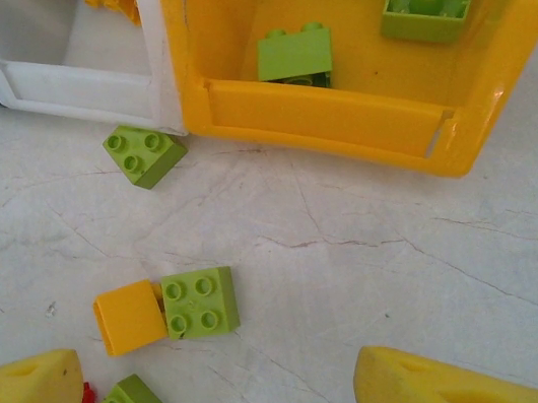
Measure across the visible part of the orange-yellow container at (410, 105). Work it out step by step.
True size ≈ 11.8 cm
Edges: (176, 75), (518, 75)
Size in the image = 518 − 176 = 342 px
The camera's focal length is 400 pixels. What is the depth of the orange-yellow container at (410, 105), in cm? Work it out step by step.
Distance = focal length × true size ÷ size in the image = 400 × 11.8 ÷ 342 = 13.8 cm
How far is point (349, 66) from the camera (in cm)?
19.2
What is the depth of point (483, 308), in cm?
16.9
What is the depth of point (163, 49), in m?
0.160
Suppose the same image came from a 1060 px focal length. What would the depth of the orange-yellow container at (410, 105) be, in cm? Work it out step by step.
Distance = focal length × true size ÷ size in the image = 1060 × 11.8 ÷ 342 = 36.6 cm
